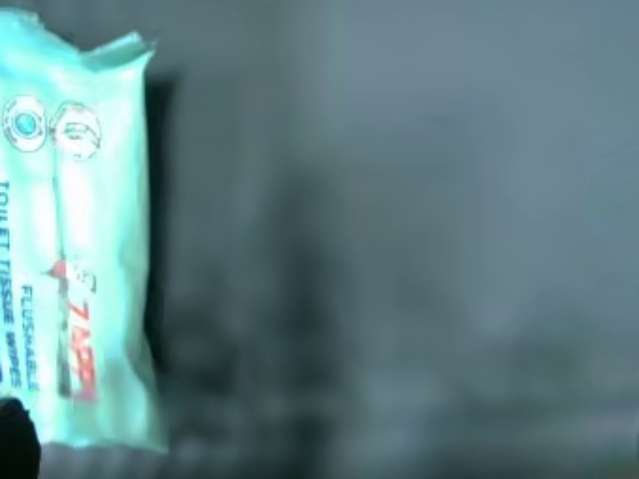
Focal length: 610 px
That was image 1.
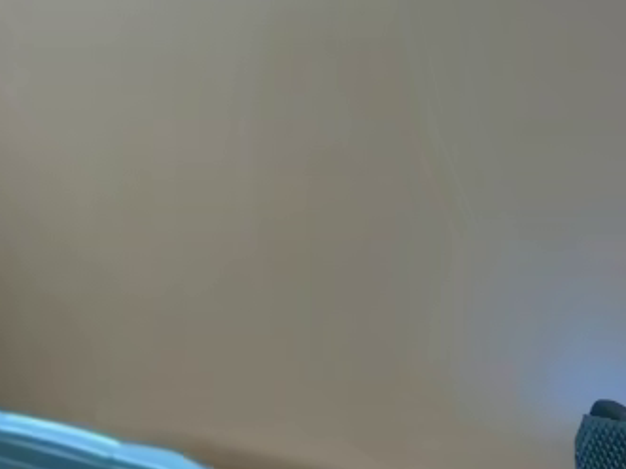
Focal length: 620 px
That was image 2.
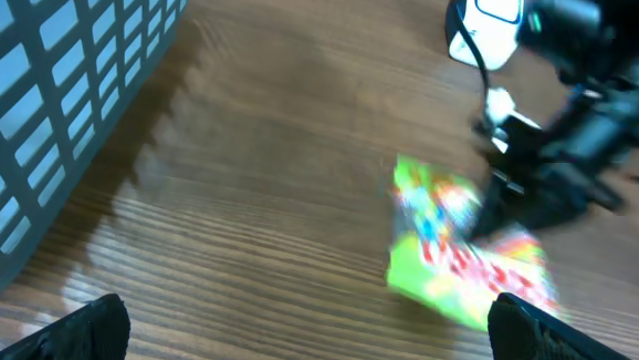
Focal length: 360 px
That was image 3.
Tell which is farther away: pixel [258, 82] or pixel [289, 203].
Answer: Pixel [258, 82]
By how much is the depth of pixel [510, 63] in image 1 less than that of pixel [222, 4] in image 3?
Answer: 10.9 inches
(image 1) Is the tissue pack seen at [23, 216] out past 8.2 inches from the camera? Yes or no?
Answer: No
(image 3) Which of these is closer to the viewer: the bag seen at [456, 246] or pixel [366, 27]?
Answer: The bag seen at [456, 246]
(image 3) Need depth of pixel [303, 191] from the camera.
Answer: 12.8 inches
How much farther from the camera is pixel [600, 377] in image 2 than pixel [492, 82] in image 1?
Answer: 17.1 inches
